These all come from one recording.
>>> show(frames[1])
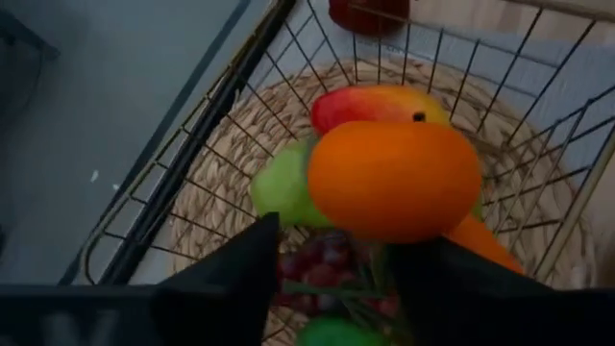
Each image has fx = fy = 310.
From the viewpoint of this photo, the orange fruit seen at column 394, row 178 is 65 mm away.
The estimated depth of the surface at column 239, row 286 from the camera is 62 mm.
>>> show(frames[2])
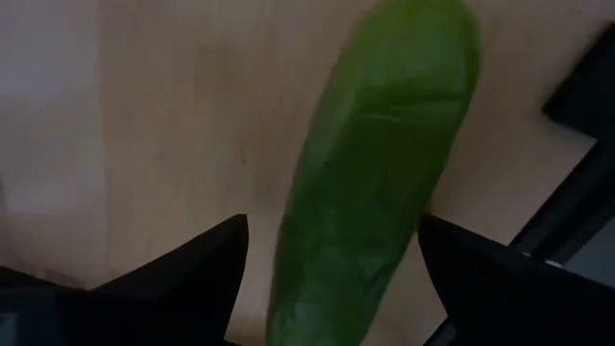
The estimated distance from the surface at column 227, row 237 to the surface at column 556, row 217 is 111 mm.
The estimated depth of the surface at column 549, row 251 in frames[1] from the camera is 134 mm.
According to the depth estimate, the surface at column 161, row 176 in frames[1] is 360 mm from the camera.
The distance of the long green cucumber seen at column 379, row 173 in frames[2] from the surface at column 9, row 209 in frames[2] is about 191 mm.
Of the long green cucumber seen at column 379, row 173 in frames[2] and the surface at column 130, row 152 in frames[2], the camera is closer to the long green cucumber seen at column 379, row 173 in frames[2].
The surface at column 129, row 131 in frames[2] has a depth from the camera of 124 mm.
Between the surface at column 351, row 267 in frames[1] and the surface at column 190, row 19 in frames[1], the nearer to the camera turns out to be the surface at column 351, row 267 in frames[1].
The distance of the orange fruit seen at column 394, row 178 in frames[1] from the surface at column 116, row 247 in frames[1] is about 370 mm.
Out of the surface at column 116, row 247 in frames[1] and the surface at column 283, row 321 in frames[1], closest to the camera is the surface at column 283, row 321 in frames[1].
